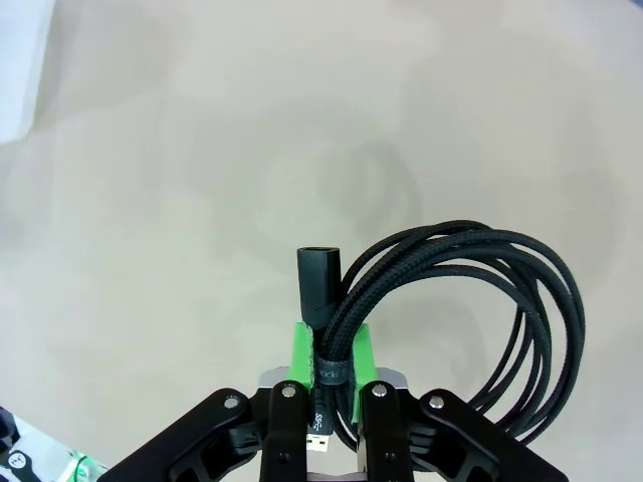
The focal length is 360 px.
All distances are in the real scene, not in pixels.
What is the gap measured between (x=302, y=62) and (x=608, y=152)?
0.796ft

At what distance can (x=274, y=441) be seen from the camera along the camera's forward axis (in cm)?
8.1

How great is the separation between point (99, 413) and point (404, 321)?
0.320 m

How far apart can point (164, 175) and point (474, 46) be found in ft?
0.790

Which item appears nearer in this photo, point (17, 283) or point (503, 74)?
point (503, 74)

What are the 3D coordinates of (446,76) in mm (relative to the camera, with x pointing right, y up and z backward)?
(83, 116, -220)

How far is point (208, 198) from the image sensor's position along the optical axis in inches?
9.80

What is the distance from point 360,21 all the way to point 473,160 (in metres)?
0.123

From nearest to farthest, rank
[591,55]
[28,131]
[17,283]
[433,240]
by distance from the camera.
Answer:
[433,240]
[591,55]
[28,131]
[17,283]

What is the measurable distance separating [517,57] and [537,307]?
0.185m

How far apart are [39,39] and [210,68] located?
188mm

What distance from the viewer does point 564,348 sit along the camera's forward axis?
25.4 centimetres

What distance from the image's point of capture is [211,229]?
0.832 feet

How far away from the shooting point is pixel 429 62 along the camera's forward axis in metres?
0.219

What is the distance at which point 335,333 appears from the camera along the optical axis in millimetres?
134

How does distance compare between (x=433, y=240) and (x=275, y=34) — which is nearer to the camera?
(x=433, y=240)

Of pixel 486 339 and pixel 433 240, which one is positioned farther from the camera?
pixel 486 339

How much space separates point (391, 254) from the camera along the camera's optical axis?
131 millimetres

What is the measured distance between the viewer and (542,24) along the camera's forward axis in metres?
0.203

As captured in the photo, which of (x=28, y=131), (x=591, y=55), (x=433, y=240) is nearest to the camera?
(x=433, y=240)

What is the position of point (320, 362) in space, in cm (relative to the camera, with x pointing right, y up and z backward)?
(-0.1, -4.3, -13.5)

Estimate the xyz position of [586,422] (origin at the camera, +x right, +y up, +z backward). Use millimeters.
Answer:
(263, -174, -269)

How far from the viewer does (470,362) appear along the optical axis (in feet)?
0.857
